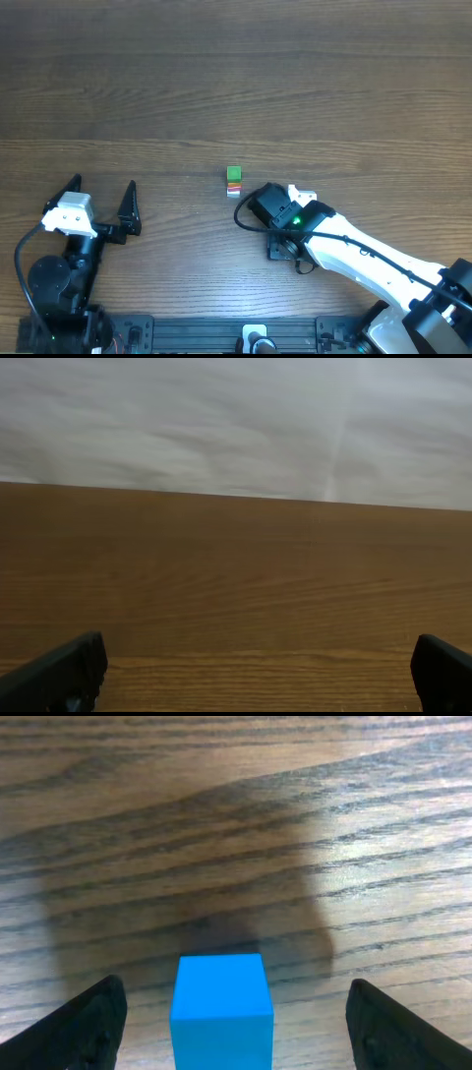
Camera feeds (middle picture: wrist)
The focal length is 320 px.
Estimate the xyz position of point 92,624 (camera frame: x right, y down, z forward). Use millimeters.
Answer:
(-142, 89, 323)

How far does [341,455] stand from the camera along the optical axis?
2.027 ft

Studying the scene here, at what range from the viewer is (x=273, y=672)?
290 millimetres

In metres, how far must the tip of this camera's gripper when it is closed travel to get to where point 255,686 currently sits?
0.20

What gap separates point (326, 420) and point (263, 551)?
0.30 m

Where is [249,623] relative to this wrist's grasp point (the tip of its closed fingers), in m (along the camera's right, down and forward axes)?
(0.009, 0.058, 0.245)

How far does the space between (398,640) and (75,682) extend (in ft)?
1.11

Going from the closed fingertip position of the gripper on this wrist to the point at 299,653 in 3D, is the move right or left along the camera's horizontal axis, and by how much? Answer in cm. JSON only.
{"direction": "right", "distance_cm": 5.7}

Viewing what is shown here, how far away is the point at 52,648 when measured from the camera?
296 mm

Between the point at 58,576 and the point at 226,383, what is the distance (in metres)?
0.40

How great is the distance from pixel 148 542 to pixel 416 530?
47.7 centimetres

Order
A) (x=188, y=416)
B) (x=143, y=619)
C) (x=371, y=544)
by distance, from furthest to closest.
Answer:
1. (x=188, y=416)
2. (x=371, y=544)
3. (x=143, y=619)

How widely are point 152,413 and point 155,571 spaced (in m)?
0.30

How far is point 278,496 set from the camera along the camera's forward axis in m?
0.65

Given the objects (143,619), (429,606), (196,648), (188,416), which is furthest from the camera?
(188,416)

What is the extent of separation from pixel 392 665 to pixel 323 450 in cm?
42.5

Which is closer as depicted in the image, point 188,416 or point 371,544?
point 371,544

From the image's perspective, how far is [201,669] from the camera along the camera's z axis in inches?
11.32

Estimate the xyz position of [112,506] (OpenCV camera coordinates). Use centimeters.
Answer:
(-20.6, -4.9, 54.8)

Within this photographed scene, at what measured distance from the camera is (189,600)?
36.5cm

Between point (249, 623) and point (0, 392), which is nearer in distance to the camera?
point (249, 623)

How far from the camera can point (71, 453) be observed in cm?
58.2

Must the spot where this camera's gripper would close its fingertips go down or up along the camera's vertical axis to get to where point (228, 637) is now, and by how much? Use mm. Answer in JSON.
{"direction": "down", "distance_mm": 68}

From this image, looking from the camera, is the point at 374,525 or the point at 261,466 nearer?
the point at 374,525

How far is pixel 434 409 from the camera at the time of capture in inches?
23.04

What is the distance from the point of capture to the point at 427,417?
0.59 metres

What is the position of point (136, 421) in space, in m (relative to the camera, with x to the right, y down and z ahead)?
(-0.173, -0.198, 0.564)
